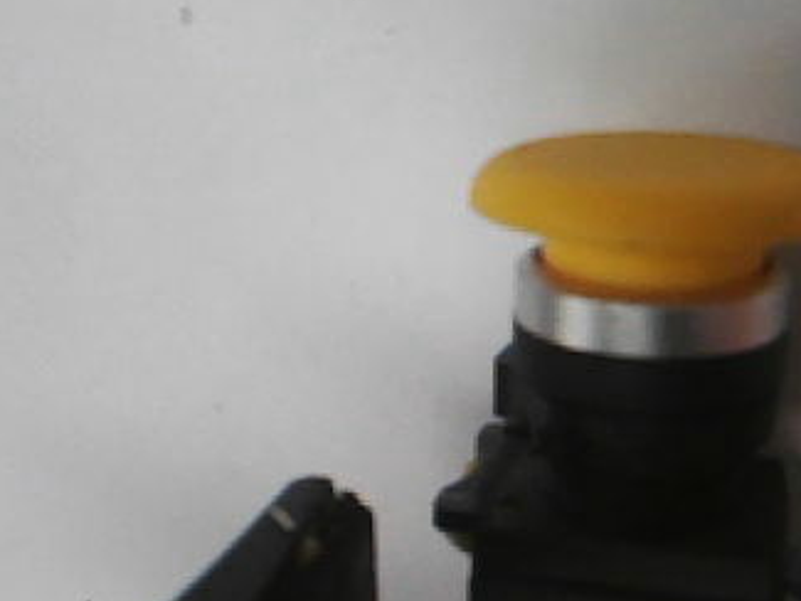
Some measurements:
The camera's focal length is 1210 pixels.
am I lined up on the round yellow cap seen at (646,217) to within 0.02 m
Reply YES or NO. NO
